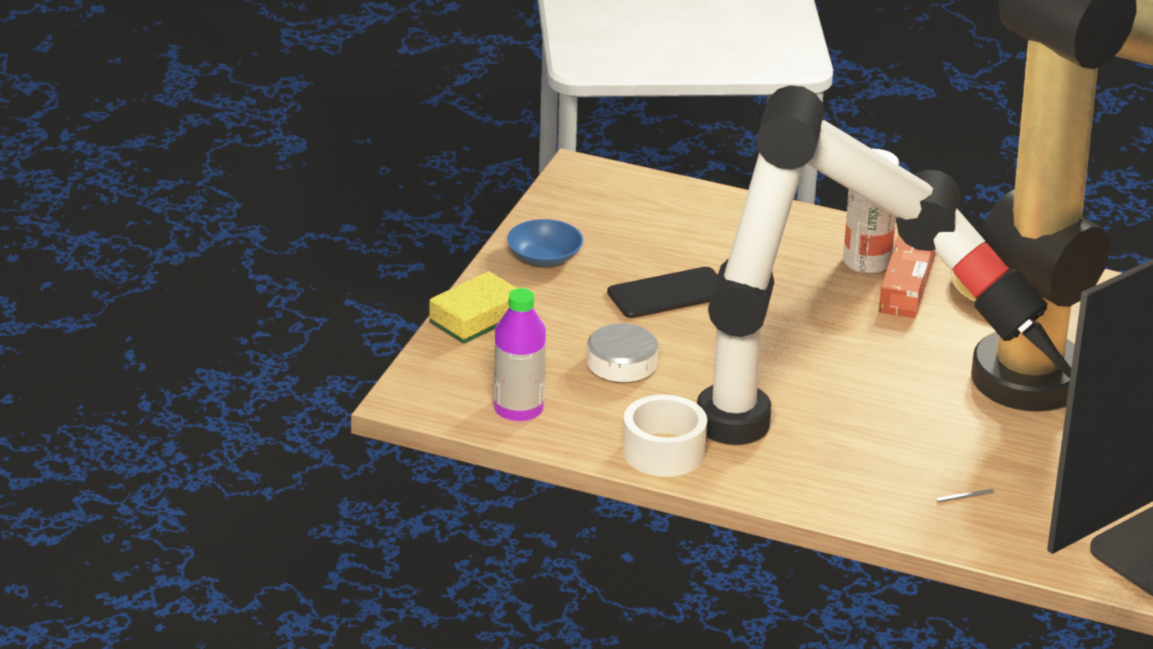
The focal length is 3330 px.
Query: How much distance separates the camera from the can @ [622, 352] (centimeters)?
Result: 396 cm.
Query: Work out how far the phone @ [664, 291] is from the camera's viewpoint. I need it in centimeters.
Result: 412 cm.
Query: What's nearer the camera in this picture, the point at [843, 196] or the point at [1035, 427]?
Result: The point at [1035, 427].
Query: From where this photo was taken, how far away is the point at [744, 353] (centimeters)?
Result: 382 cm.
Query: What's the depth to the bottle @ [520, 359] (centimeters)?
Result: 385 cm.
